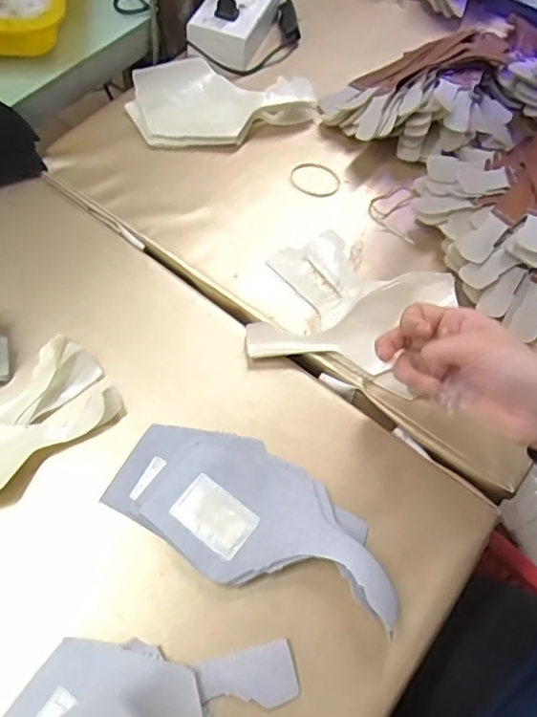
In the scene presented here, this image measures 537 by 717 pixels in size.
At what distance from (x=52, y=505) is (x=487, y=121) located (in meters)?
0.548

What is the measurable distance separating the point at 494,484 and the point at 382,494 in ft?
0.285

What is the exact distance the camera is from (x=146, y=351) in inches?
17.79

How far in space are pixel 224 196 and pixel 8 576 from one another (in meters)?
0.364

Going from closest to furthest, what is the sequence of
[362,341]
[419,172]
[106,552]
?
1. [106,552]
2. [362,341]
3. [419,172]

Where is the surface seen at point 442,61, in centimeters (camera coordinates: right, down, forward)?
(18.0, -30.6, 56.3)

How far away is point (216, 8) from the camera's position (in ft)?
1.951

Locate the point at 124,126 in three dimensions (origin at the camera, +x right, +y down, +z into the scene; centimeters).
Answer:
(-14.5, -23.4, 55.3)

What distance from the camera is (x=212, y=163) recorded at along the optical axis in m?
0.541

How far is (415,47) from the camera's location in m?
0.658

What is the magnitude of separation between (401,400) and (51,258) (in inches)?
12.95

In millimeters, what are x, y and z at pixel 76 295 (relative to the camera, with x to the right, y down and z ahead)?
(-165, -54, 469)

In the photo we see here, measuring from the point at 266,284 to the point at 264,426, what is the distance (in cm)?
13.0

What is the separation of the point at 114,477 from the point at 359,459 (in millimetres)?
187

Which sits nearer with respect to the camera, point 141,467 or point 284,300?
point 141,467

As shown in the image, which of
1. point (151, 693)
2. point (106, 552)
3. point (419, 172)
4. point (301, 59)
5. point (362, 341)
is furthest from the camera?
point (301, 59)

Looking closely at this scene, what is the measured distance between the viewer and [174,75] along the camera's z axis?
0.540 metres

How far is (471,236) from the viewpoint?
1.583 feet

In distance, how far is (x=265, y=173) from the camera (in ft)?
1.780

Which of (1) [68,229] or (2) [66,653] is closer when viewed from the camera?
(2) [66,653]

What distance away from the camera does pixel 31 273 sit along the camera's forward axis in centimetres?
47.9

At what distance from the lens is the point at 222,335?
1.524ft

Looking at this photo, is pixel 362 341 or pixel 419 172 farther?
pixel 419 172
